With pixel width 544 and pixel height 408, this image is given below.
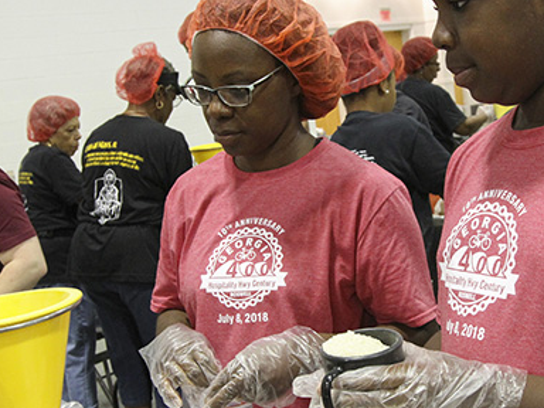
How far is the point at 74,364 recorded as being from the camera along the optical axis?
11.9 ft

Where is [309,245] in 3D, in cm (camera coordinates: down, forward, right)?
(8, 138, 7)

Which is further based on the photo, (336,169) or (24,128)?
(24,128)

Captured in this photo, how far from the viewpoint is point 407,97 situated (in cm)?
417

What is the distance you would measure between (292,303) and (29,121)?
10.9 feet

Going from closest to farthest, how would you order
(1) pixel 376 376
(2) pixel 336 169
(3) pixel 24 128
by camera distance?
(1) pixel 376 376
(2) pixel 336 169
(3) pixel 24 128

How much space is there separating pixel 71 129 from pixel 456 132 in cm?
230

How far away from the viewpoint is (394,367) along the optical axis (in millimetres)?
841

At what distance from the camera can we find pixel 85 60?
4.70m

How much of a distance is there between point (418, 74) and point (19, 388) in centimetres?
406

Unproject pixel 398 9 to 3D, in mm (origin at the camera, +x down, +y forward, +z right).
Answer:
(-2310, 9017, 1518)

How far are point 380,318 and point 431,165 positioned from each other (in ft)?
5.82

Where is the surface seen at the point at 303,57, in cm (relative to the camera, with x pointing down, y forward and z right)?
(-29, 150, 6)

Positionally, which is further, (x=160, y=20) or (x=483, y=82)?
(x=160, y=20)

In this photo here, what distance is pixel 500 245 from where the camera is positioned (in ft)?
3.06

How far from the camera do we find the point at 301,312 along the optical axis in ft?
4.48

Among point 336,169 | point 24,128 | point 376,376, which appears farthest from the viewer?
point 24,128

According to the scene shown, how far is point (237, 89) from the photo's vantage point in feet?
4.75

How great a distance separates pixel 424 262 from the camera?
4.60 ft

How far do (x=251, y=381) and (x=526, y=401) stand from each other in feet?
1.64

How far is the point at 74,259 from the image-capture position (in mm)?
3358

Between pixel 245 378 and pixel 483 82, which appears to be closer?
pixel 483 82

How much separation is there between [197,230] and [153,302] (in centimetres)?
25
